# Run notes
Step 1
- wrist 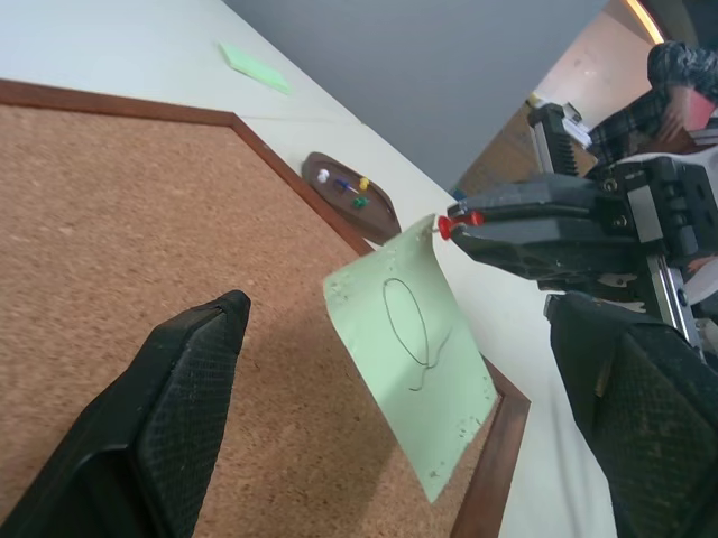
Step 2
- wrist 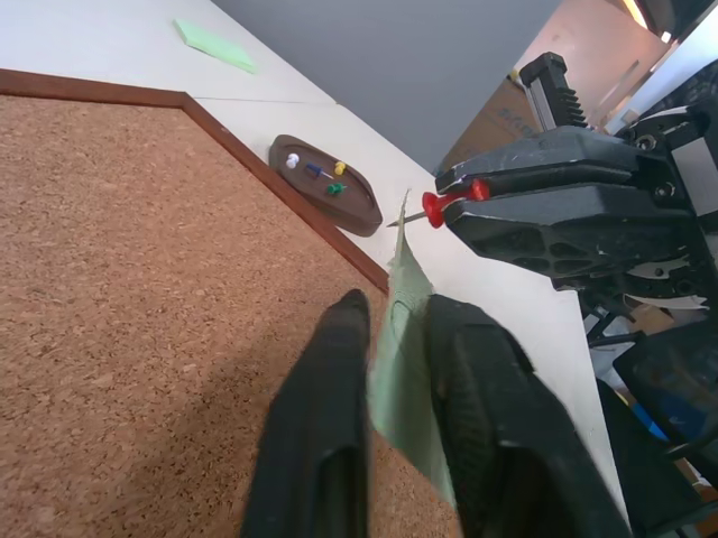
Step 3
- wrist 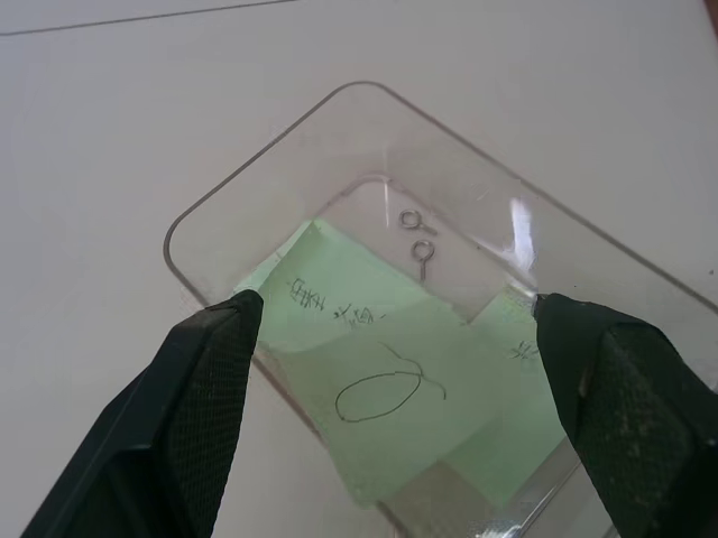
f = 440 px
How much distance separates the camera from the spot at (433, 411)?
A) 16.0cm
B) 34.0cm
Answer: A) 16.0cm
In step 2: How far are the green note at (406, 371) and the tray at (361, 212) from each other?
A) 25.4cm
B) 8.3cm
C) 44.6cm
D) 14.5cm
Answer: A) 25.4cm
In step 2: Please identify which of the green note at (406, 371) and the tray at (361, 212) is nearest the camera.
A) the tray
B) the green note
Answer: B) the green note
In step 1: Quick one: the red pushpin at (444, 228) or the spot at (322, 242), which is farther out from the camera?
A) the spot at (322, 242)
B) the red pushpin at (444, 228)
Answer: A) the spot at (322, 242)
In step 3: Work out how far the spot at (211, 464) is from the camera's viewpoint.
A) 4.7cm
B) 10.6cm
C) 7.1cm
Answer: C) 7.1cm
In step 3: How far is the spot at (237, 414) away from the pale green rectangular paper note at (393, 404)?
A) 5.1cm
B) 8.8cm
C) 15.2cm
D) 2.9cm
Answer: B) 8.8cm
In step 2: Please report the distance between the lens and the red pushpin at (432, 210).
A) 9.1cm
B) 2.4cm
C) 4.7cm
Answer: A) 9.1cm
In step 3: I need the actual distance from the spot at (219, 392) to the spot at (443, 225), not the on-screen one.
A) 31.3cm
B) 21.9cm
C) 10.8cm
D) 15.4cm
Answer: D) 15.4cm
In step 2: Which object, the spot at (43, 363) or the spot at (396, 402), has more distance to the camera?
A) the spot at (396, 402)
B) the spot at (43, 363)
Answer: B) the spot at (43, 363)
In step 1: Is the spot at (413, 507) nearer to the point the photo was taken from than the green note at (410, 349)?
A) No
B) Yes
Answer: A) No
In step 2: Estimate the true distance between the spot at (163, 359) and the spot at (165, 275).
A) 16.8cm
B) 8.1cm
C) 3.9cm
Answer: C) 3.9cm
